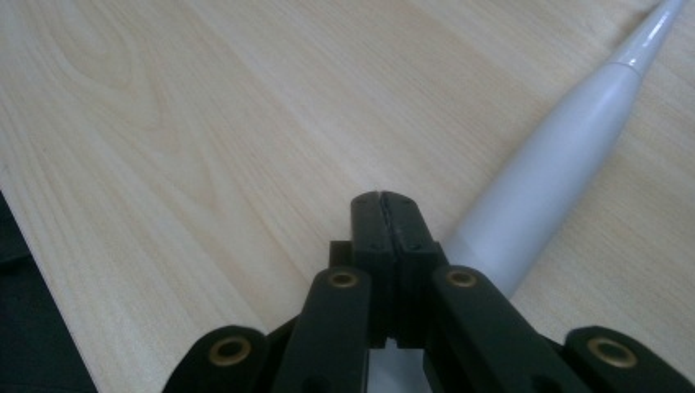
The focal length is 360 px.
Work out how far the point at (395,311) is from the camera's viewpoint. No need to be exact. The distance between the camera and the point at (395,311) comes out to 77 mm.
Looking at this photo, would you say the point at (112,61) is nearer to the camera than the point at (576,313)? no
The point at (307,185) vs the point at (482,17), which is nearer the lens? Of the point at (307,185) and the point at (482,17), the lower depth value goes to the point at (307,185).
